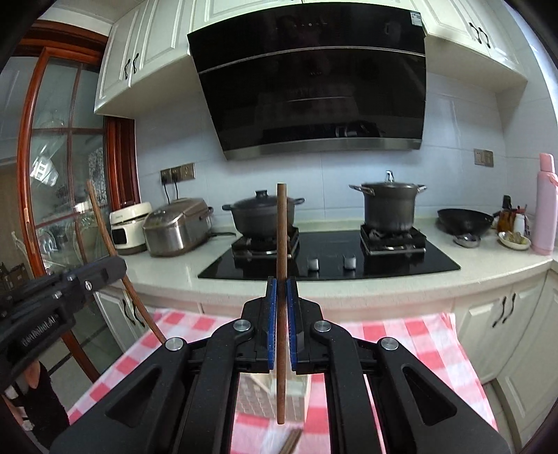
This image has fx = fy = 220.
> Between the surface at (303,71) and the basket near (296,386), what's closest to the camera? Answer in a sentence.
Between the surface at (303,71) and the basket near (296,386), the one that comes first in depth is the basket near (296,386).
> From the camera, how far is the surface at (121,270) in inches? Tell me briefly.
The surface at (121,270) sits 5 inches from the camera.
> Which lies at the greater depth: the surface at (447,197) or the surface at (414,209)? Answer in a sentence.
Comparing the surface at (447,197) with the surface at (414,209), the object at greater depth is the surface at (447,197).
> Distance of the surface at (298,215) from the lens in inches? Answer in a sentence.
The estimated depth of the surface at (298,215) from the camera is 41 inches.
> How much distance separates the camera from the surface at (451,183) in inches? Answer in a sentence.
The z-distance from the camera to the surface at (451,183) is 33 inches.
> I want to know how far the basket near (296,386) is from the surface at (451,183). In inches, please. Answer in a sentence.
The vector from the basket near (296,386) to the surface at (451,183) has a length of 45 inches.
